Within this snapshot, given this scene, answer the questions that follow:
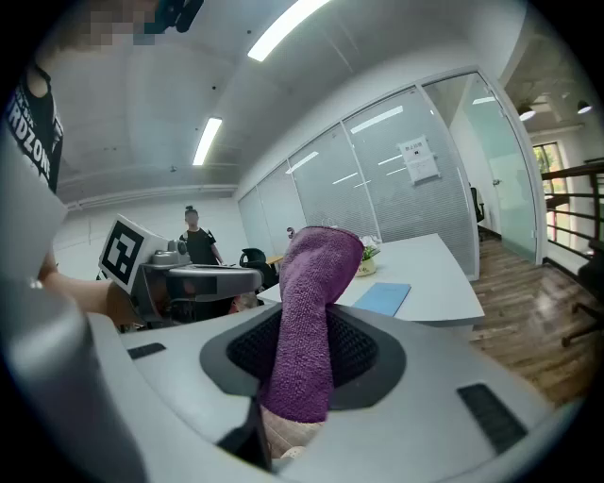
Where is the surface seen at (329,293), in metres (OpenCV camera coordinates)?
(0.019, 0.041, 0.098)

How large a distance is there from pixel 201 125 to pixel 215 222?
222.0 centimetres

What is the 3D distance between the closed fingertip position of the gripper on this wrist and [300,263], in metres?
0.033

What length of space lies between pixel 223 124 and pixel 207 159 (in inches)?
41.69

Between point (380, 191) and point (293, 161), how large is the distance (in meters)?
1.528

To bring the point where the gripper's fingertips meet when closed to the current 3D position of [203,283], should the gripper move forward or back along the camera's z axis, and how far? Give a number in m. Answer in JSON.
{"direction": "forward", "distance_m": 0.022}

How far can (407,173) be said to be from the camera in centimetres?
136.2

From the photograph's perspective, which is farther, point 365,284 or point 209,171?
point 209,171

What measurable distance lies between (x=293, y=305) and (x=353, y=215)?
76.68 inches

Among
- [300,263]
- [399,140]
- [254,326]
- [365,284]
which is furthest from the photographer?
[399,140]

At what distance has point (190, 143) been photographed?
2086 millimetres

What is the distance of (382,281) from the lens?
0.545 meters

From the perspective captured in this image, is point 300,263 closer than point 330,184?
Yes

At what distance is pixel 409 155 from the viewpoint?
4.242 ft

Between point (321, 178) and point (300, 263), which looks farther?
point (321, 178)

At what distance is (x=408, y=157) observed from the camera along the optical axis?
130.5 centimetres

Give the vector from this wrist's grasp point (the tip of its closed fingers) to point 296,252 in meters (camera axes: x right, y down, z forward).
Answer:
(0.002, -0.040, 0.012)

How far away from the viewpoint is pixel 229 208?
11.857ft

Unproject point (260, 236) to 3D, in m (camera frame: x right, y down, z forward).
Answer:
(-1.029, -0.009, 3.314)

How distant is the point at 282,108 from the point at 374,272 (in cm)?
308.7

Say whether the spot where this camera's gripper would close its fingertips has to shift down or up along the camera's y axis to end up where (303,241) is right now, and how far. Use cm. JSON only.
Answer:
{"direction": "up", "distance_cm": 4.9}

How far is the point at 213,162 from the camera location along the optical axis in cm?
288.2

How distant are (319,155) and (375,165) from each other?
2.784 feet

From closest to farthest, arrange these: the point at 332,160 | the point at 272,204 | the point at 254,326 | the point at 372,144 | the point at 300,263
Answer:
the point at 254,326
the point at 300,263
the point at 372,144
the point at 332,160
the point at 272,204

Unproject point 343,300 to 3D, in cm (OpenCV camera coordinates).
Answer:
(15.0, 24.1, 50.0)

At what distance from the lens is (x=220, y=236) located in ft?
11.017

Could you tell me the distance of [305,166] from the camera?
2.177 metres
